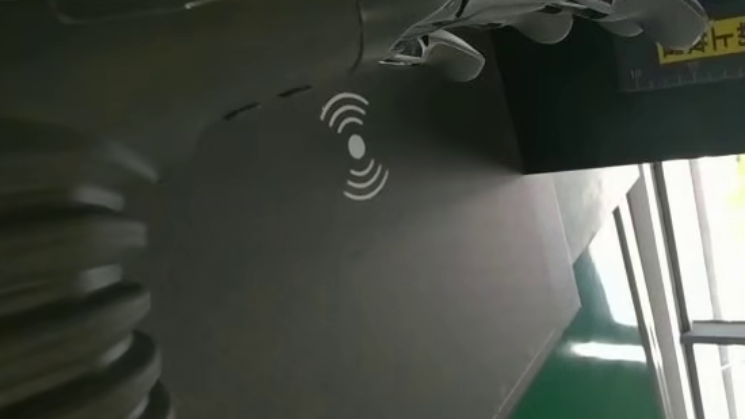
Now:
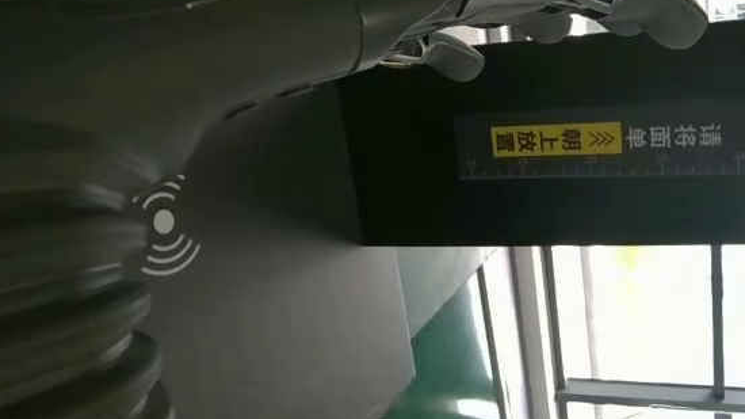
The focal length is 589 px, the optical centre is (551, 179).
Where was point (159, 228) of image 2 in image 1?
[353, 153]
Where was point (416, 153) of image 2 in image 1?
[573, 71]
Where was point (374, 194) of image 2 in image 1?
[531, 120]
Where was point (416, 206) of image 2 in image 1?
[576, 128]
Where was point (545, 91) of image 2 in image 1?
out of view
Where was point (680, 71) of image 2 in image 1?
out of view
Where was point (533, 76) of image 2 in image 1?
out of view
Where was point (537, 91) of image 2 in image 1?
out of view
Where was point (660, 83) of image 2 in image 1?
out of view
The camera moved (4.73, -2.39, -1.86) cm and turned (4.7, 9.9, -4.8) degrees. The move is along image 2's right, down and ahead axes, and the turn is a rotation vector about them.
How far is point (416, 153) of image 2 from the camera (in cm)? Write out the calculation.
Match in image 1: (573, 71)
Lens distortion: small
Corrected for the turn = (573, 71) rotated by (-4.7, -9.9, 4.8) degrees = (478, 118)
Shift in x = 478 - 416 = 62 px
Pixels from centre = 478 - 551 = -73 px
Depth = (focal length * move right - pixels from centre * move ahead) / shift = (589 * 4.73 - (-73) * (-1.86)) / 62 = (2785.97 - 135.78) / 62 = 2650.19 / 62 = 42.7 cm
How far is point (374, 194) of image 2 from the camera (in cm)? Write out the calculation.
Match in image 1: (531, 120)
Lens distortion: small
Corrected for the turn = (531, 120) rotated by (-4.7, -9.9, 4.8) degrees = (431, 162)
Shift in x = 431 - 374 = 57 px
Pixels from centre = 431 - 551 = -120 px
Depth = (focal length * move right - pixels from centre * move ahead) / shift = (589 * 4.73 - (-120) * (-1.86)) / 57 = (2785.97 - 223.2) / 57 = 2562.77 / 57 = 45.0 cm
